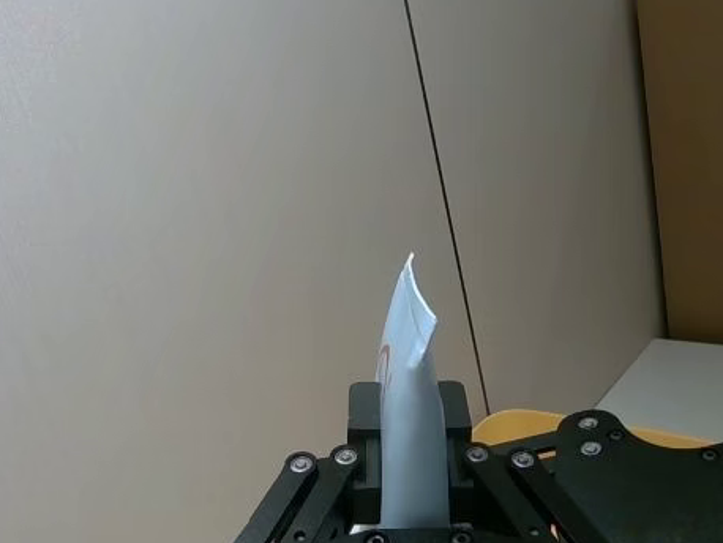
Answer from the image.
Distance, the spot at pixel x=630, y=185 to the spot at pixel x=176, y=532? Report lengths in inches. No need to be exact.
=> 28
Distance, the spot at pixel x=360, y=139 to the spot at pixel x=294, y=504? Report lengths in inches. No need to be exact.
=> 14
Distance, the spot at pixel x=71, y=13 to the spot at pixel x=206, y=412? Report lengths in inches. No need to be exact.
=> 9
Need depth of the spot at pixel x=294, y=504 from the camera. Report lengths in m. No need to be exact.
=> 0.15
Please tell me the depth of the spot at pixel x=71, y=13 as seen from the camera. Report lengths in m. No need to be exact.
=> 0.32
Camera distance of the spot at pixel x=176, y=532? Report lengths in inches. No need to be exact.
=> 15
